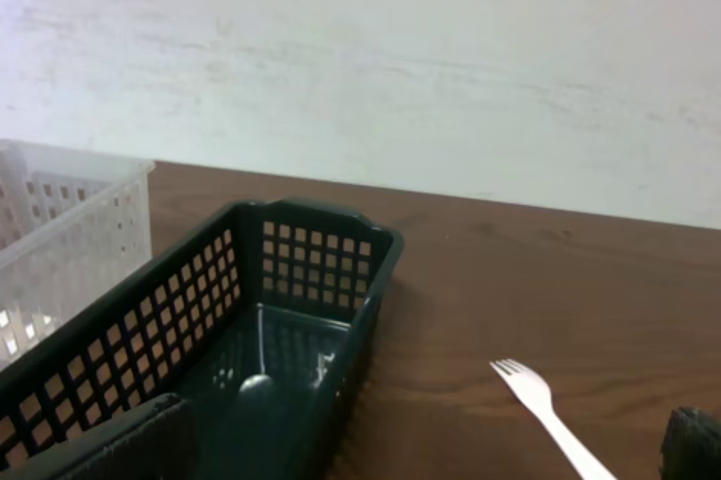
Query: Quick one: is the white basket at column 43, row 205 right or left of the gripper in the frame? Format: JSON
Result: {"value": "left"}
Query: which way must the black basket at column 234, row 327 travel sideways to end up centred in the photo? Format: JSON
Result: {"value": "right"}
Query: relative to the black basket at column 234, row 327, is the white basket at column 43, row 205 down or up in the photo
Format: JSON
Result: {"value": "up"}
Query: Would the fingertips overshoot the level of the black basket at column 234, row 327 were the gripper moved 10 centimeters forward along its axis? Format: JSON
Result: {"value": false}
Query: Would the fingertips stop short of being level with the white basket at column 43, row 205 if the gripper moved 60 centimeters the way it points? Format: JSON
Result: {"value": false}
